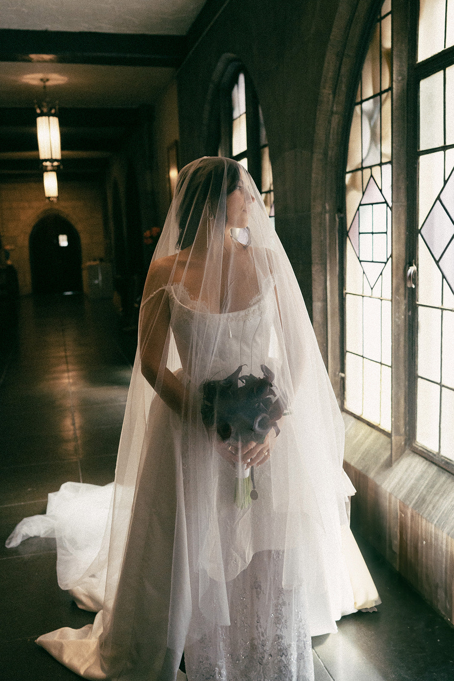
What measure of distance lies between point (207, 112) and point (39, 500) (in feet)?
12.6

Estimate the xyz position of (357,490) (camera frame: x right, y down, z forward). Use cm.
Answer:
(64, 74, 292)

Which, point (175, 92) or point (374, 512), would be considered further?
point (175, 92)

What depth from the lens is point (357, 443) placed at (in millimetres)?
3008

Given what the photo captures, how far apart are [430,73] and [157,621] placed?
226 centimetres

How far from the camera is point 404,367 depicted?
262cm

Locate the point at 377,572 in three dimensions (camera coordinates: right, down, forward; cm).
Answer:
(67, 103, 261)

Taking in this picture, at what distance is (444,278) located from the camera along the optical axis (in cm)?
234

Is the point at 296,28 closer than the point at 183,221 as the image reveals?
No

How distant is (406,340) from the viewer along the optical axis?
2.60 m

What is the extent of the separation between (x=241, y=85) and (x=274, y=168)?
1684 mm

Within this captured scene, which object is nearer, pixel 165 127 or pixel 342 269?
pixel 342 269

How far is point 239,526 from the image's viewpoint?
178cm

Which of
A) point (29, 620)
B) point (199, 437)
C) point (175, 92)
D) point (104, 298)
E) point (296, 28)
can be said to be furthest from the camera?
point (104, 298)

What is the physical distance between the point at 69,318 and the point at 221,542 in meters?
10.7

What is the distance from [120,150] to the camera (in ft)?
41.3

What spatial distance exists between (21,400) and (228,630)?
438 centimetres

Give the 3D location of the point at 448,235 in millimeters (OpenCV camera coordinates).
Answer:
(863, -409, 2297)

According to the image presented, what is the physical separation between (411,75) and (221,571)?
2.07m

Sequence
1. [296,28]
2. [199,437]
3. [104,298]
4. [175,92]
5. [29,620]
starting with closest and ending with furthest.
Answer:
[199,437] < [29,620] < [296,28] < [175,92] < [104,298]

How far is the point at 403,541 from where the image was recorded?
8.30 feet

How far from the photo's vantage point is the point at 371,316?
9.86ft

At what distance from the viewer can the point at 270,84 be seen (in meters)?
3.72
